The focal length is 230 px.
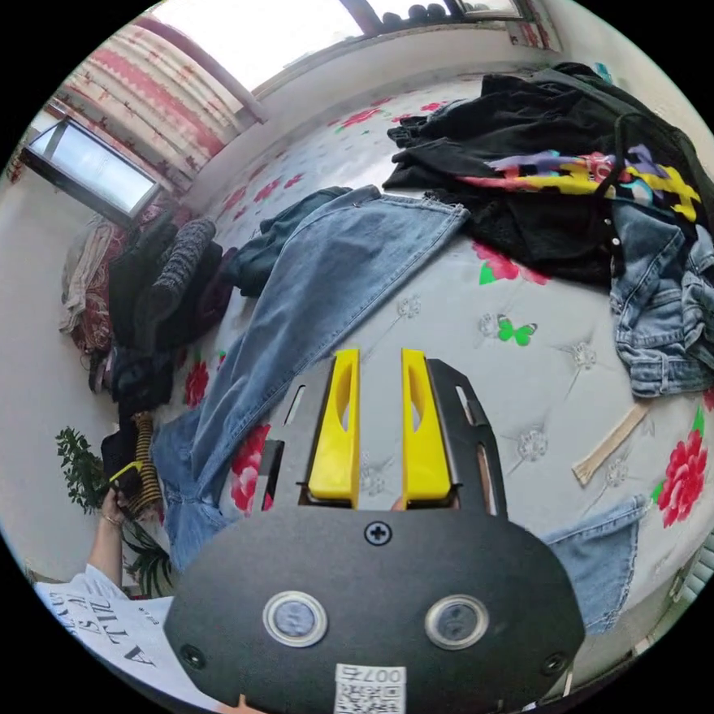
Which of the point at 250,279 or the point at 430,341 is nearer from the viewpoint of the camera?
the point at 430,341

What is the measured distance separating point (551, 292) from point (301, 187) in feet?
2.570

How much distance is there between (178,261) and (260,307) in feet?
0.970

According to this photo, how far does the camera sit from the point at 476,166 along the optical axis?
28.9cm

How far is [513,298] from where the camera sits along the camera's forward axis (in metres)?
0.257

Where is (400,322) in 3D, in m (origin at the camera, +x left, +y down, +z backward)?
(-0.063, -0.051, -0.325)

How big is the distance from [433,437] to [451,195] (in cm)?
44.0

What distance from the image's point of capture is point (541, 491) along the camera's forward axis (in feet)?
0.581

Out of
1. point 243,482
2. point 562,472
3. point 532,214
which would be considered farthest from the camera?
point 243,482

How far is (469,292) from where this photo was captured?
11.40 inches

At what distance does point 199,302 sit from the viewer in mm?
521

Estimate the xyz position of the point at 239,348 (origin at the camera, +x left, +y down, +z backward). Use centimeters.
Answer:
(24.4, -1.7, -44.0)

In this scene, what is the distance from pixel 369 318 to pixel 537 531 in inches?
14.65

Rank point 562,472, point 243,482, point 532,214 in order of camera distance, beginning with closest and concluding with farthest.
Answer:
point 562,472
point 532,214
point 243,482

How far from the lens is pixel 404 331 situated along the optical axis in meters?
0.317

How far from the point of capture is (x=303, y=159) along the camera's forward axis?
0.752m

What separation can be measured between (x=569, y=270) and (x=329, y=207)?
1.391 feet

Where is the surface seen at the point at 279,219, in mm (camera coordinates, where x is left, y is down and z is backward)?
(196, -339, -495)

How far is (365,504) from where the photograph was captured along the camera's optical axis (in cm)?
26.7

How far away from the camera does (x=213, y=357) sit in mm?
558

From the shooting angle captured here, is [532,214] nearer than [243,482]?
Yes

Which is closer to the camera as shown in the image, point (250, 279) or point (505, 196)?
point (505, 196)

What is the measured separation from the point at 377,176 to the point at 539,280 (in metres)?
0.471
